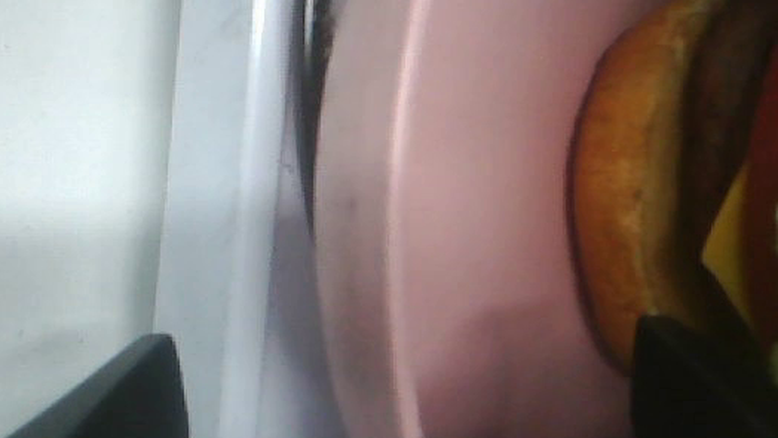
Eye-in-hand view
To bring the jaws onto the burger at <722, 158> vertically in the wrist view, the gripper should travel 21 millimeters up.
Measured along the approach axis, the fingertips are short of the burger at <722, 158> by 46 millimeters.
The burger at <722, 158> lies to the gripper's right.
